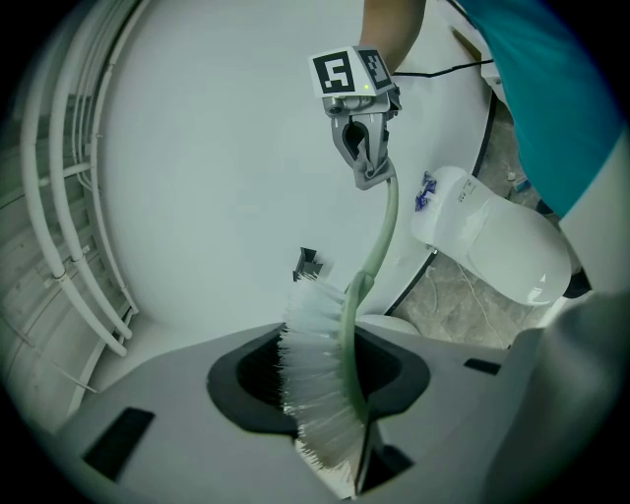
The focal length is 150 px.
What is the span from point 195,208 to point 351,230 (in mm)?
855

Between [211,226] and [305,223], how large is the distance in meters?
0.508

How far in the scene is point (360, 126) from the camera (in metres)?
0.178

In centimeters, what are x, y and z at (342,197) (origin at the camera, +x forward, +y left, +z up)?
(72.1, -14.5, 27.8)

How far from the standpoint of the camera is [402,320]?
1.070 meters

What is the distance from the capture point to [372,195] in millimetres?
734

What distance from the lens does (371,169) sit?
0.205 m

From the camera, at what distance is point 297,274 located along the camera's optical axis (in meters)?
0.827

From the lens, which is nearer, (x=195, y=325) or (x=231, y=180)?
(x=231, y=180)

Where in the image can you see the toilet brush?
[321, 378]

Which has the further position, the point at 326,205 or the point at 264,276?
the point at 264,276

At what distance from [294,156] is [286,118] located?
170 millimetres

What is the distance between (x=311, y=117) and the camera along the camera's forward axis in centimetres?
51.1

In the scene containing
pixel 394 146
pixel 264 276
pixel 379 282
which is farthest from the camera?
pixel 379 282

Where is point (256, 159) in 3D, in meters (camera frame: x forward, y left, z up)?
(0.574, 0.254, 0.410)

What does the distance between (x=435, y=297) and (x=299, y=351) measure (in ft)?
4.540

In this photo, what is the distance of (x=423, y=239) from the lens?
0.611 meters

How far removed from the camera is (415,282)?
117.2 centimetres
